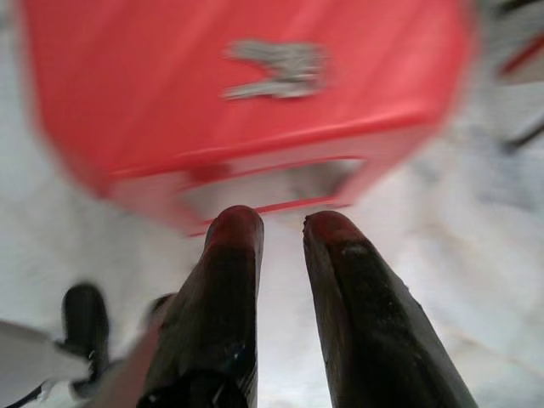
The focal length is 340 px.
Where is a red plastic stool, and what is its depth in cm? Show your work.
Position in the image: (133, 74)
Edge pixels: (41, 116), (444, 116)
Size in pixels = 444 - 41 = 403 px
Real size ≈ 24.4 cm
Depth = focal length × real size / size in pixels = 340 × 24.4 / 403 = 20.6 cm
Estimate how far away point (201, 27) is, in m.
0.20
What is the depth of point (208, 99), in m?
0.20
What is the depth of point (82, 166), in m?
0.20
